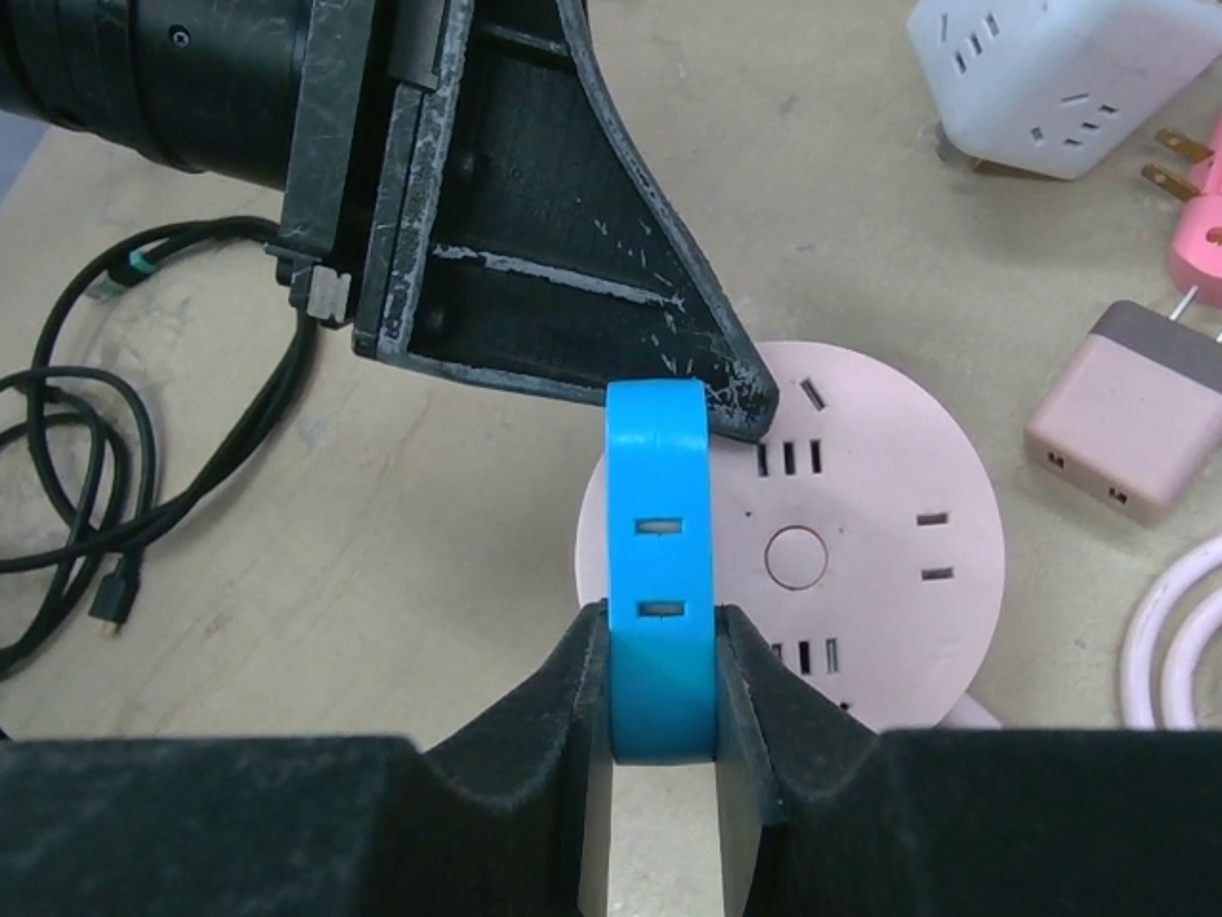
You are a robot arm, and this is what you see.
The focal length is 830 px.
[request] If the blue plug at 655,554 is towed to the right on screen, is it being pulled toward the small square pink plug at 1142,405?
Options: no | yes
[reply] yes
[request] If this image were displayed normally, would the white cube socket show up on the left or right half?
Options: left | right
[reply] right
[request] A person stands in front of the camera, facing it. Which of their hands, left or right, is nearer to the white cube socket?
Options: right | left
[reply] left
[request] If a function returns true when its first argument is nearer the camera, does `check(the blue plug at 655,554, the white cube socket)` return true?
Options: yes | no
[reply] yes
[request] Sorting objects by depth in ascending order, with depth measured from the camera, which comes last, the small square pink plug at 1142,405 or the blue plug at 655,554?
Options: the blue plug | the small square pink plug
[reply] the small square pink plug
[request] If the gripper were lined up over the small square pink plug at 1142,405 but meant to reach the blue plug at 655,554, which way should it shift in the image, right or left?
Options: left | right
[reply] left
